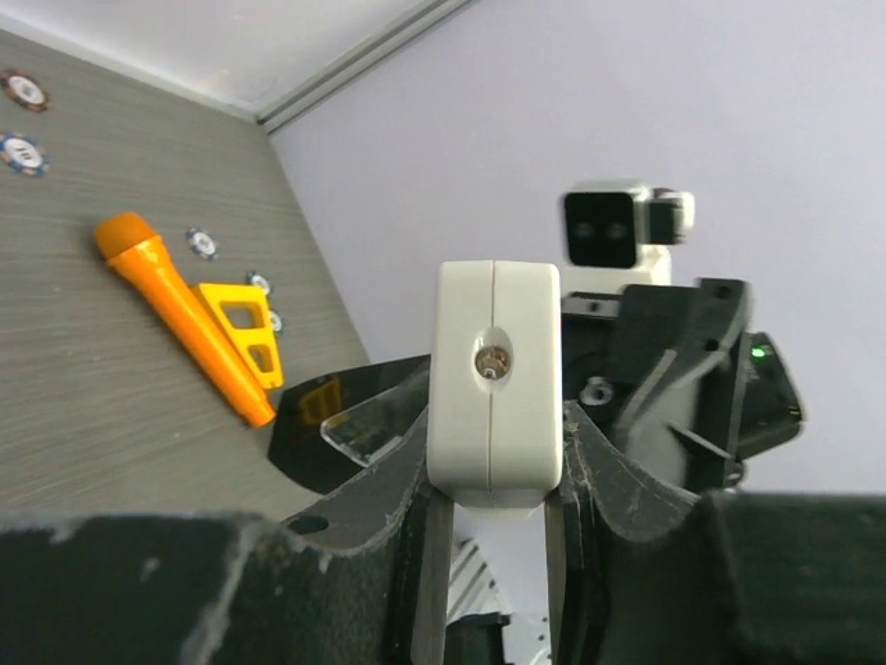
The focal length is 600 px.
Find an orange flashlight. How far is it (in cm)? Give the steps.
Position in the image: (131, 248)
Opposite edges: (107, 220), (275, 412)
Span in pixels = sqrt((275 - 107)**2 + (412 - 220)**2) = 255 px
Physical span ~ 23.3 cm
Distance from the camera = focal length * physical span / span in pixels = 600 * 23.3 / 255 = 54.8 cm
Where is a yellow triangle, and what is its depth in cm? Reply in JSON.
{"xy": [226, 297], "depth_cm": 64.5}
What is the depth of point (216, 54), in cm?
76.4
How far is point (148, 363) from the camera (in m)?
0.538
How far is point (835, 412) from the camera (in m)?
0.781
